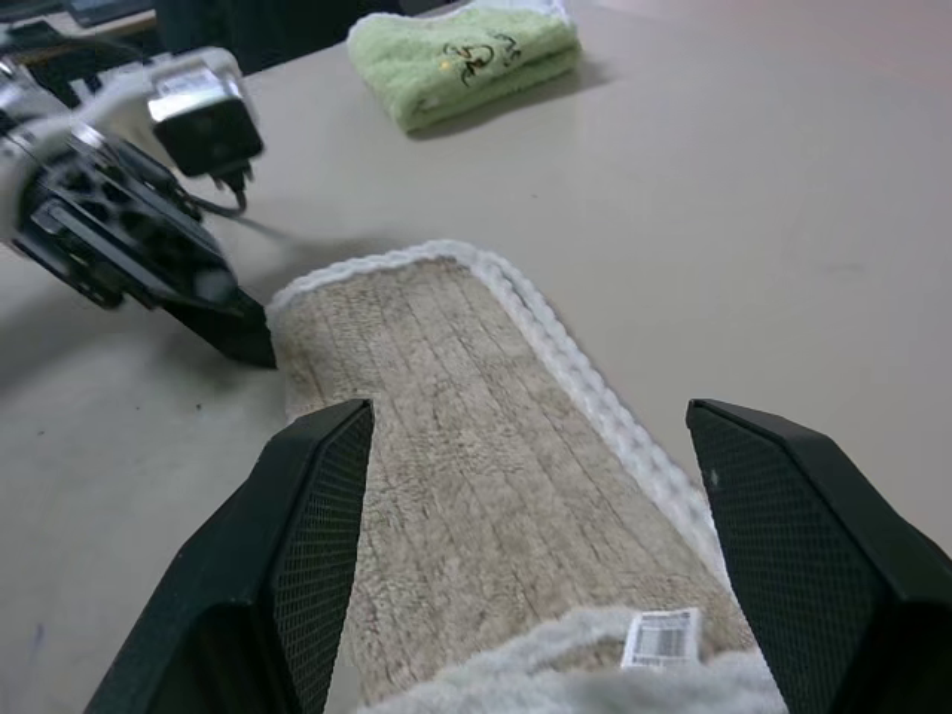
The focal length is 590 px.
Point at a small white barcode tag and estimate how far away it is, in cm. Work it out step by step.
Location: (661, 635)
Endpoints: (659, 610), (662, 666)
Size in the image = sqrt((662 - 659)**2 + (666 - 610)**2) = 56 px
Physical size ~ 1.3 cm
Distance from the camera = focal length * physical size / size in the image = 590 * 1.3 / 56 = 13.7 cm
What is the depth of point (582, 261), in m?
0.28
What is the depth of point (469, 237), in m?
0.30
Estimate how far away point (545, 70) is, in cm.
42.7
